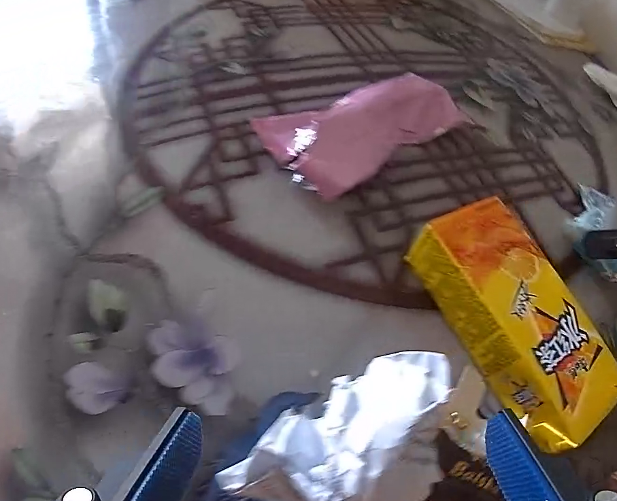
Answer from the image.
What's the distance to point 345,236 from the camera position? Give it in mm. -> roughly 236 millimetres
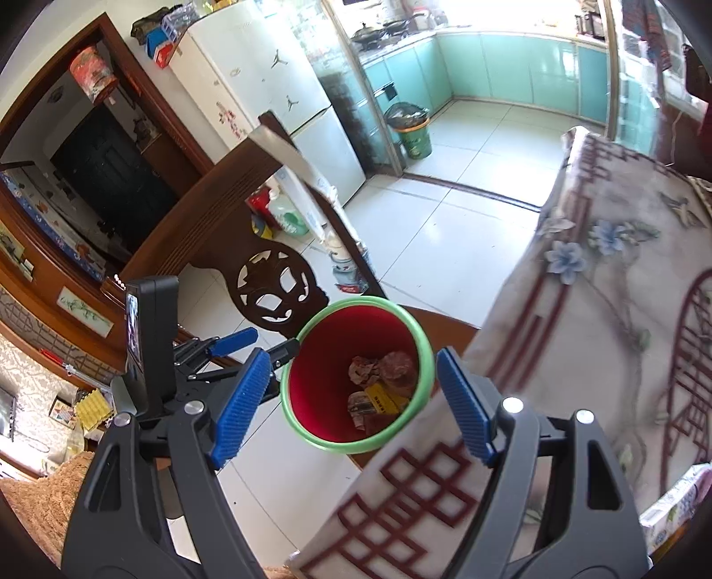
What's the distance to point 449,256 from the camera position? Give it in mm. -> roughly 1232 millimetres
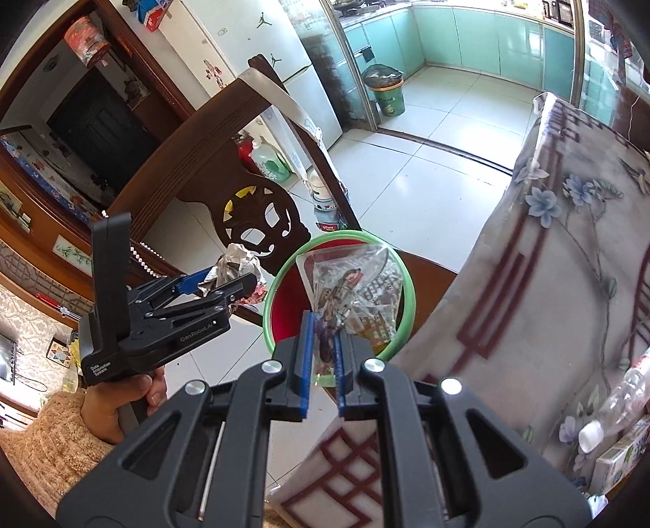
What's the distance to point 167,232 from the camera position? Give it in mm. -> roughly 2039 millimetres
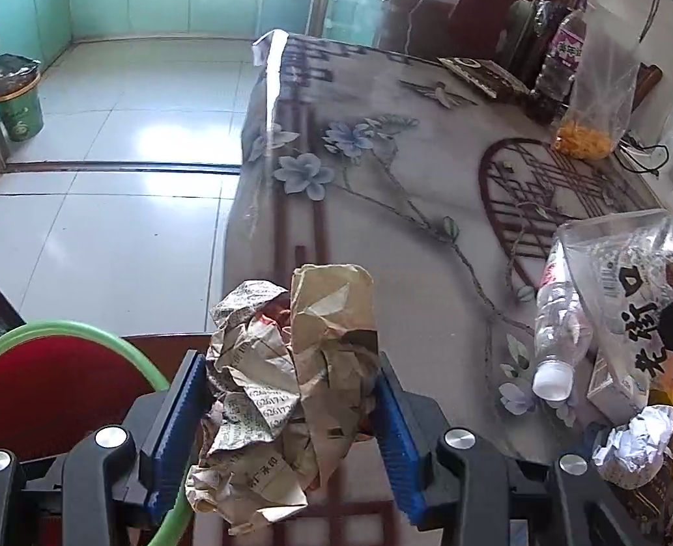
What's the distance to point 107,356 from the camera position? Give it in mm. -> roughly 313 millimetres
